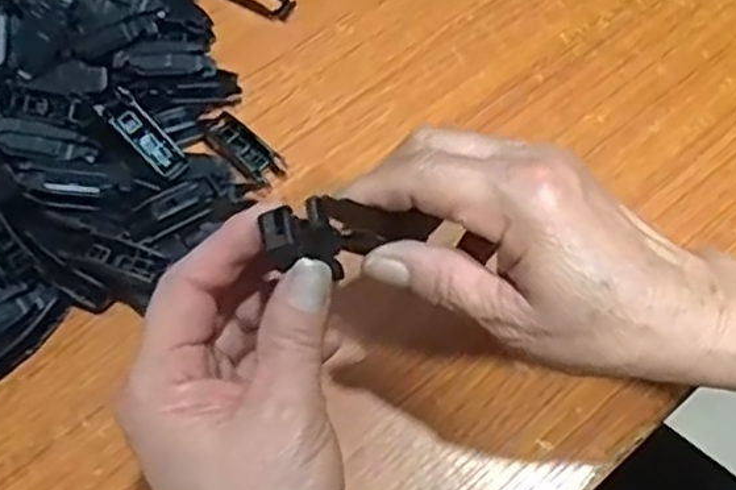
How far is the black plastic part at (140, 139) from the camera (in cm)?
40.2
